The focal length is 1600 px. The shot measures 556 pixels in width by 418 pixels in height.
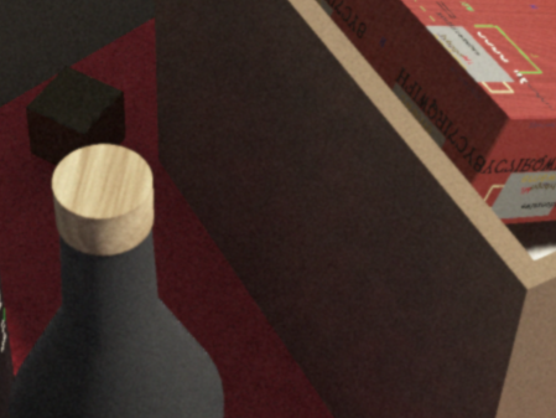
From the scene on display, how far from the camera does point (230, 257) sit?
0.844m

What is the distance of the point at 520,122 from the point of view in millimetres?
614

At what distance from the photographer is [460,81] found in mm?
628

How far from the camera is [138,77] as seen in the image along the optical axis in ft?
3.088

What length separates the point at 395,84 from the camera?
658 mm
